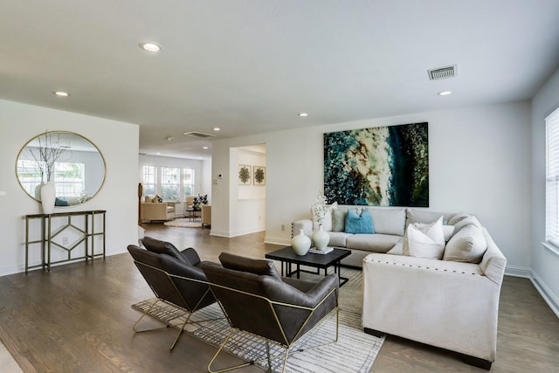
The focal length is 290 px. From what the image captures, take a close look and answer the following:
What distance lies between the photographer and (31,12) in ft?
6.80

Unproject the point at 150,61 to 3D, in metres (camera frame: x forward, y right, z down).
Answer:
(2.88, -1.29, -1.25)

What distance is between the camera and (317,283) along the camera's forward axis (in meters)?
2.28

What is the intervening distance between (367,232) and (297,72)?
2876mm

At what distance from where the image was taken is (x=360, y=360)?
2117 millimetres

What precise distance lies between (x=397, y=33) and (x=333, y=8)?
68 cm

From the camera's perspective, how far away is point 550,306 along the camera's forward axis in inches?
120

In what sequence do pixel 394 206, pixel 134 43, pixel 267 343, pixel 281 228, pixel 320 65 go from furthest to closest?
1. pixel 281 228
2. pixel 394 206
3. pixel 320 65
4. pixel 134 43
5. pixel 267 343

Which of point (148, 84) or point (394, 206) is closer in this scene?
point (148, 84)

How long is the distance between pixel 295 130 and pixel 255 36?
3868 millimetres

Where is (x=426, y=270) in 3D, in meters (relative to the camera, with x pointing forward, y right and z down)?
(2.19, 1.12, 0.64)

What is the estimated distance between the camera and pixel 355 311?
2.96m

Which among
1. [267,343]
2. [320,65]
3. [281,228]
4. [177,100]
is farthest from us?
[281,228]

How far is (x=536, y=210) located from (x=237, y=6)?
4494 mm

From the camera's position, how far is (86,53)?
2703 mm

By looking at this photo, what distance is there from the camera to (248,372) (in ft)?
6.58

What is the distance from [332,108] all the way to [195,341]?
12.2 ft

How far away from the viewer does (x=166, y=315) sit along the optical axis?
9.43 feet

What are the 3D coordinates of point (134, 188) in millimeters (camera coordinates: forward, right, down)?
(5801, -2937, 35)

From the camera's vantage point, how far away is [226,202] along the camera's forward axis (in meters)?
7.41

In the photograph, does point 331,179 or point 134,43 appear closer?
point 134,43

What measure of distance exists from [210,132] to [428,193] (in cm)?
465

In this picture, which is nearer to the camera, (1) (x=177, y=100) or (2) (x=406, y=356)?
(2) (x=406, y=356)
